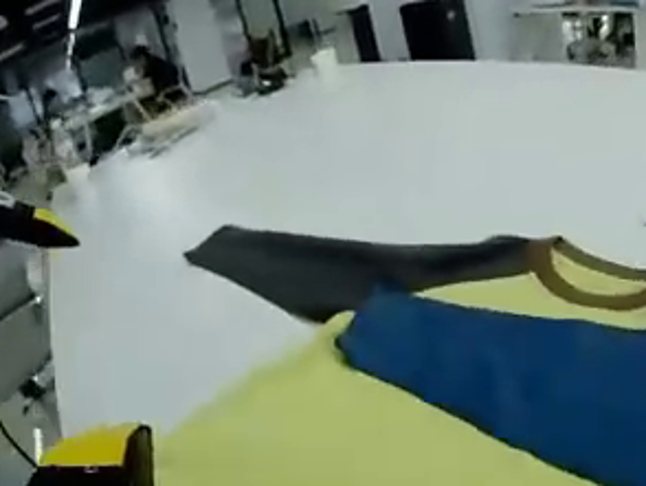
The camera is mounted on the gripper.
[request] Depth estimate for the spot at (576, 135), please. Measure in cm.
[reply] 59.9 cm
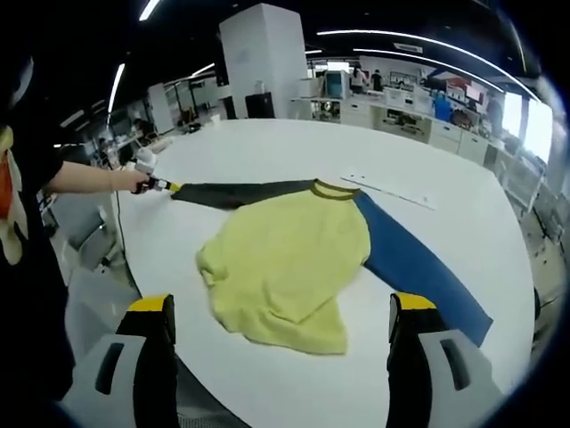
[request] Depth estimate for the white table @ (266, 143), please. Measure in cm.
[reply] 83.0 cm
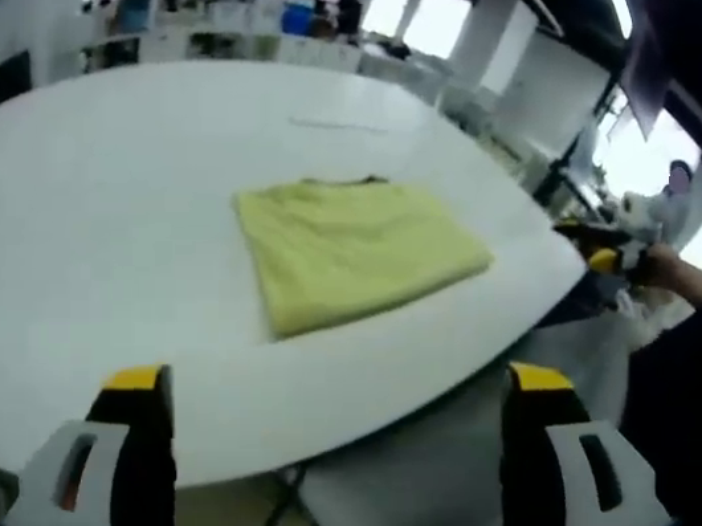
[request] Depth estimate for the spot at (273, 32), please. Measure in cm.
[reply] 170.8 cm
